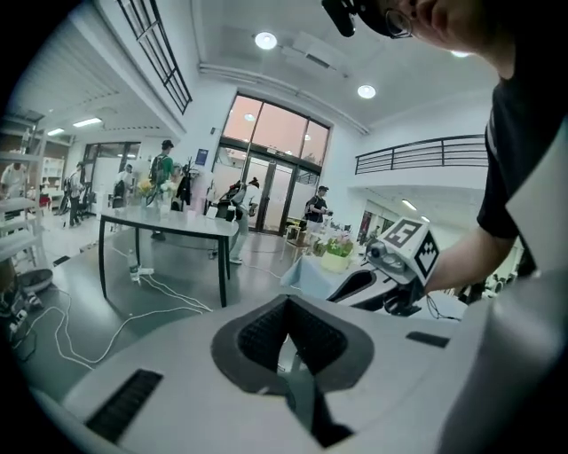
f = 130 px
The extra depth of pixel column 343, row 164 over pixel column 166, row 285 is 3.4 meters.
For pixel column 185, row 143 versus pixel column 334, row 170, closer to the camera is pixel column 185, row 143.
The camera sees pixel column 183, row 230 at a depth of 0.7 meters.
Relative to the camera, pixel column 219, row 123 sits at a depth of 3.0 meters.
